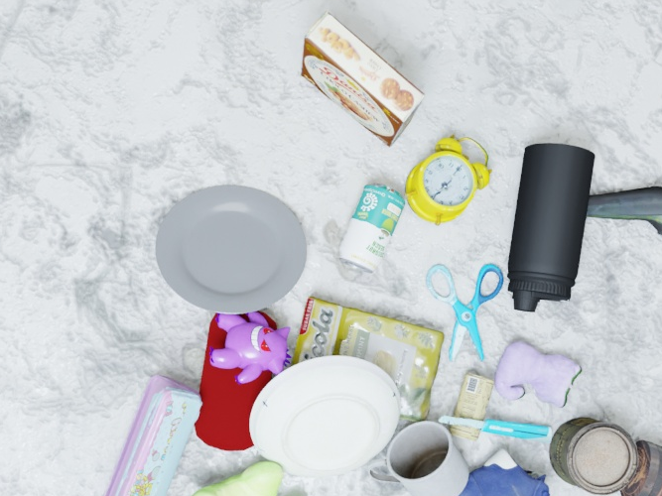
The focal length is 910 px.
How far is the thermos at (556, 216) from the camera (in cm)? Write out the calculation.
Edges: (558, 143), (533, 311)
Real span across the line of sight: about 20.8 cm
Apparent span = sqrt((558 - 533)^2 + (311 - 143)^2) = 170 px
Depth = focal length * real span / apparent span = 910 * 20.8 / 170 = 111.3 cm
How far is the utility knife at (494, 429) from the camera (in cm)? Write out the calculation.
Edges: (437, 421), (550, 434)
Real span across the line of sight: about 14.0 cm
Apparent span = sqrt((550 - 437)^2 + (434 - 421)^2) = 114 px
Depth = focal length * real span / apparent span = 910 * 14.0 / 114 = 111.8 cm
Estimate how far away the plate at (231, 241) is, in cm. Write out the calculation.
Edges: (155, 249), (306, 249)
Real span across the line of sight: about 18.0 cm
Apparent span = 306 - 155 = 151 px
Depth = focal length * real span / apparent span = 910 * 18.0 / 151 = 108.5 cm
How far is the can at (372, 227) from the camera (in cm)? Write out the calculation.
Edges: (387, 187), (356, 266)
Real span across the line of sight: about 10.4 cm
Apparent span = sqrt((387 - 356)^2 + (266 - 187)^2) = 85 px
Depth = focal length * real span / apparent span = 910 * 10.4 / 85 = 111.3 cm
